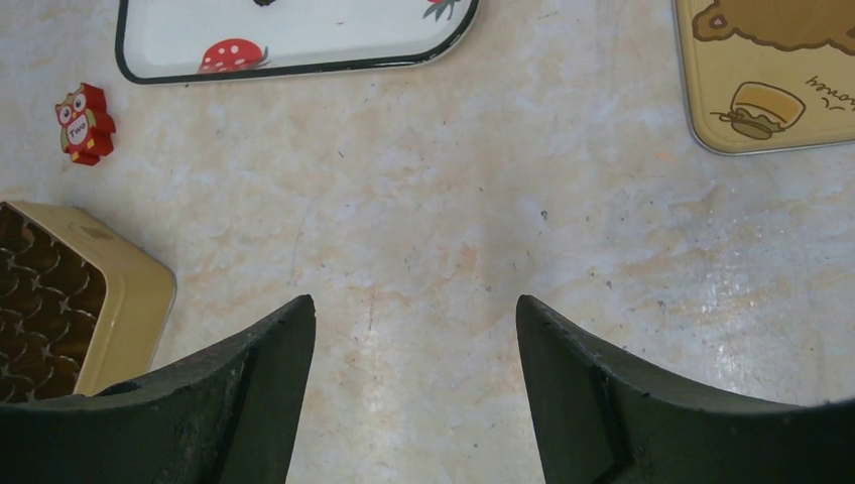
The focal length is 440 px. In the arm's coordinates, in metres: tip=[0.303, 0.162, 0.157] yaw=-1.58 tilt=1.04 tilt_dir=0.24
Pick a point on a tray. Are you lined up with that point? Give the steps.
Tray: at (215, 39)
Spot straight below the gripper: (505, 302)
Offset right in the picture ≈ -0.247 m
Offset up in the picture ≈ 0.229 m
Picture right, in the arm's axes = (cos(yaw), sin(yaw)) = (cos(-1.58), sin(-1.58)) = (-0.009, -1.000)
Picture up, in the arm's axes = (-sin(yaw), cos(yaw)) = (1.000, -0.009)
Move = offset right * picture right + offset up * picture up = -0.247 * (-0.009, -1.000) + 0.229 * (1.000, -0.009) = (0.231, 0.245) m
Goal = tip + move = (0.303, 0.162) + (0.231, 0.245) = (0.534, 0.407) m
Length of the move = sqrt(0.231^2 + 0.245^2) = 0.337 m
Lined up (within 0.02 m)? 0.337 >= 0.02, so no
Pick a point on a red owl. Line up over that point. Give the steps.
Red owl: at (87, 123)
Spot straight below the gripper: (505, 302)
Offset right in the picture ≈ -0.394 m
Offset up in the picture ≈ 0.169 m
Picture right, in the arm's axes = (cos(yaw), sin(yaw)) = (cos(-1.58), sin(-1.58)) = (-0.009, -1.000)
Picture up, in the arm's axes = (-sin(yaw), cos(yaw)) = (1.000, -0.009)
Move = offset right * picture right + offset up * picture up = -0.394 * (-0.009, -1.000) + 0.169 * (1.000, -0.009) = (0.173, 0.392) m
Goal = tip + move = (0.303, 0.162) + (0.173, 0.392) = (0.476, 0.554) m
Length of the move = sqrt(0.173^2 + 0.392^2) = 0.428 m
Lined up to begin with (within 0.02 m)? 0.428 >= 0.02, so no
